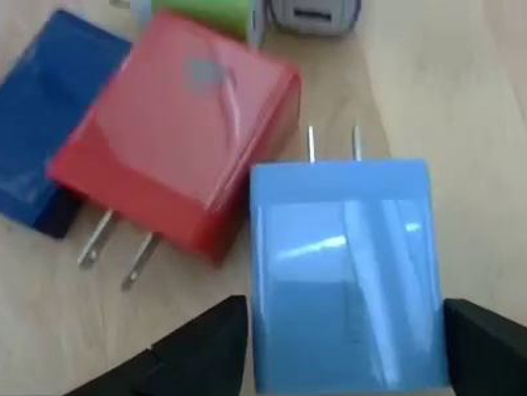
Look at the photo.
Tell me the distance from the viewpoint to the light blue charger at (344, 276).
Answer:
10 centimeters
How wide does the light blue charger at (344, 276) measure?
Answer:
4 centimeters
